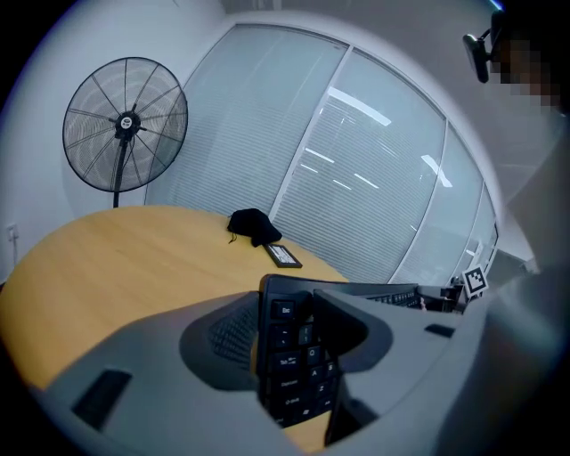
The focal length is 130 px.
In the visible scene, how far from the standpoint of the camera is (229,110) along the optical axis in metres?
0.66

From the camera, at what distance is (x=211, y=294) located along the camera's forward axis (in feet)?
0.74

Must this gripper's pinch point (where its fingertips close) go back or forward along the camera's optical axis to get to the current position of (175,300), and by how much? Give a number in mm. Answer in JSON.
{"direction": "forward", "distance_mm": 62}

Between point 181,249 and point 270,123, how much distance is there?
0.81m

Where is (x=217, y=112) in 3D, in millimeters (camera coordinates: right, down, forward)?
(-454, -753, 661)

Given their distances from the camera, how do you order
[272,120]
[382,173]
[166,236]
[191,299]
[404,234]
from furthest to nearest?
[404,234] > [382,173] > [272,120] > [166,236] > [191,299]

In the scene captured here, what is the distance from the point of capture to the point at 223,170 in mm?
757

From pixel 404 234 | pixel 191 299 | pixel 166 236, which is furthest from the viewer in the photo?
pixel 404 234

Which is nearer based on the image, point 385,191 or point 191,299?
point 191,299

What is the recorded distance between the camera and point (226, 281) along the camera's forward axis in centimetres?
27.7

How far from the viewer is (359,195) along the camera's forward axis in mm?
792

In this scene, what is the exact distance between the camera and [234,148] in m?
0.72

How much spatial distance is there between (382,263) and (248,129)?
133.5 centimetres

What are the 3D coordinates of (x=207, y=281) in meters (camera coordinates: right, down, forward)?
(-0.170, 0.116, 0.249)

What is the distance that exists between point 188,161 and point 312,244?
3.322 feet

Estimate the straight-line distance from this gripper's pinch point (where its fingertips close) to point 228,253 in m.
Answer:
0.33

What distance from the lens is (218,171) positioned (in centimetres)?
75.8

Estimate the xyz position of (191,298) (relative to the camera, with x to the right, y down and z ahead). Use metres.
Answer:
(-0.172, 0.128, 0.194)

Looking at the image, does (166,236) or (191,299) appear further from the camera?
(166,236)

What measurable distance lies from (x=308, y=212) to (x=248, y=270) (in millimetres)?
566

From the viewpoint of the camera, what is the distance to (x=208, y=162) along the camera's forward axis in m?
0.74

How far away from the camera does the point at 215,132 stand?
696 mm

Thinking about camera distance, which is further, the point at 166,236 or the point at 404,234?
the point at 404,234

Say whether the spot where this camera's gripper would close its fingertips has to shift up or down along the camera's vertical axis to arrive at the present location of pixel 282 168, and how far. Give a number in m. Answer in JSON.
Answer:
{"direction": "up", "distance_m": 0.402}

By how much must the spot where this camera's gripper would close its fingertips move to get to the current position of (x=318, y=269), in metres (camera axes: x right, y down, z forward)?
(0.126, 0.127, 0.446)

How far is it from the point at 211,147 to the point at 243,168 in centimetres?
27.2

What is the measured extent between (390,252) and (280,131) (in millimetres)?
1156
